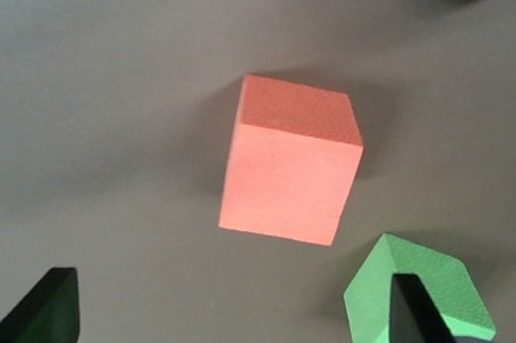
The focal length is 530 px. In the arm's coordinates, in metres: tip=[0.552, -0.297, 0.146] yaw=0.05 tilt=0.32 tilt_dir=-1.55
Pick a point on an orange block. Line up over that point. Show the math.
Orange block: pixel (292, 159)
Going straight down, the gripper lands at: (247, 149)
Error right in the image ≈ 0.021 m
Error up in the image ≈ -0.005 m
Image right, in the arm's axes = (cos(yaw), sin(yaw)) = (cos(0.05), sin(0.05)) = (0.999, 0.050)
Image up, in the arm's axes = (-sin(yaw), cos(yaw)) = (-0.050, 0.999)
Move = error right × image right + error up × image up = 0.021 × (0.999, 0.050) + (-0.005) × (-0.050, 0.999) = (0.021, -0.004) m
Goal = tip + move = (0.552, -0.297) + (0.021, -0.004) = (0.573, -0.301) m
Length of the move = √(0.021² + (-0.004)²) = 0.021 m
Lined up before the move (within 0.02 m)? 0.021 ≥ 0.02, so no
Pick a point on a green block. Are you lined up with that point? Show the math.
Green block: pixel (372, 302)
Going straight down, the gripper lands at: (247, 149)
Error right in the image ≈ 0.072 m
Error up in the image ≈ -0.125 m
Image right, in the arm's axes = (cos(yaw), sin(yaw)) = (cos(0.05), sin(0.05)) = (0.999, 0.050)
Image up, in the arm's axes = (-sin(yaw), cos(yaw)) = (-0.050, 0.999)
Move = error right × image right + error up × image up = 0.072 × (0.999, 0.050) + (-0.125) × (-0.050, 0.999) = (0.078, -0.121) m
Goal = tip + move = (0.552, -0.297) + (0.078, -0.121) = (0.630, -0.418) m
Length of the move = √(0.078² + (-0.121)²) = 0.144 m
Lined up (within 0.02 m)? 0.144 ≥ 0.02, so no
